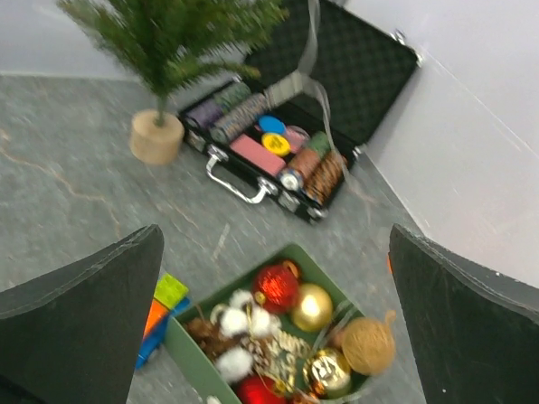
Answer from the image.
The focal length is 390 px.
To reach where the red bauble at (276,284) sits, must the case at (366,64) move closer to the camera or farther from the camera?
Closer

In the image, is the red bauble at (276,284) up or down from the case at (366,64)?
Down

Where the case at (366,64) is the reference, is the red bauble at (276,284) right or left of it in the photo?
Left

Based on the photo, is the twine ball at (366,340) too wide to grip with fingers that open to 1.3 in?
Yes

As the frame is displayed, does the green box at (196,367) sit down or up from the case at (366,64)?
Down

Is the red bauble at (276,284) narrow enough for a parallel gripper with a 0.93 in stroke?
No

